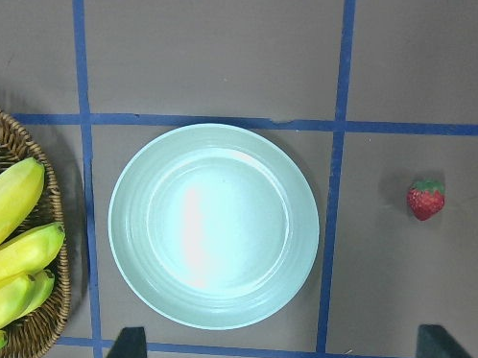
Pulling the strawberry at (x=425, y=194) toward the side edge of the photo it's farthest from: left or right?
left
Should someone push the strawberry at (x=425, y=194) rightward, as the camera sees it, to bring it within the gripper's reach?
no
